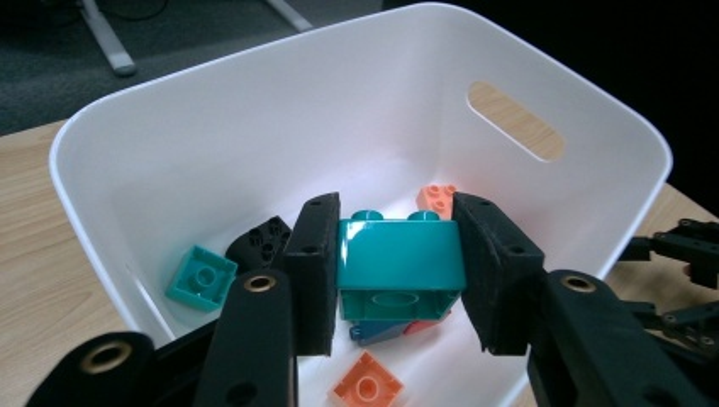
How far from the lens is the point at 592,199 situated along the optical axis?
240mm

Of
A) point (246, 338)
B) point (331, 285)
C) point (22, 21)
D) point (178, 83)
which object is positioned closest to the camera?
point (246, 338)

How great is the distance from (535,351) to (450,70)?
0.825 ft

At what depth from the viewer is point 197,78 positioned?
0.562 feet

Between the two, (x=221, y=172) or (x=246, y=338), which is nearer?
(x=246, y=338)

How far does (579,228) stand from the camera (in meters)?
0.24

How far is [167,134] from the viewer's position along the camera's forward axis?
179mm

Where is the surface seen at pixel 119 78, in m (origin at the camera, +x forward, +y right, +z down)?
(1.281, -0.844, -0.440)

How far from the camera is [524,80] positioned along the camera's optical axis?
24.8 centimetres

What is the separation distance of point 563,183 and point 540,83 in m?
0.07

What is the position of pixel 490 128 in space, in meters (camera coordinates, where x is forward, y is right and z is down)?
(0.283, 0.101, -0.059)

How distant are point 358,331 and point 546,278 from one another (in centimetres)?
18.6

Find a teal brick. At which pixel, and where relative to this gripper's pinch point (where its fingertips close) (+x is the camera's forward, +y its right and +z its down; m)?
(399, 255), offset (-0.021, 0.000, 0.005)

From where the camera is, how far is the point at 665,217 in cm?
38.3

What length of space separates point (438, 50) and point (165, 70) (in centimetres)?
138.3

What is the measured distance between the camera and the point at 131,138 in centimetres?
16.5

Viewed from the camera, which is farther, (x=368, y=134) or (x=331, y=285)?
(x=368, y=134)

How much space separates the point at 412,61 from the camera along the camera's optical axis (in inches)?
10.96
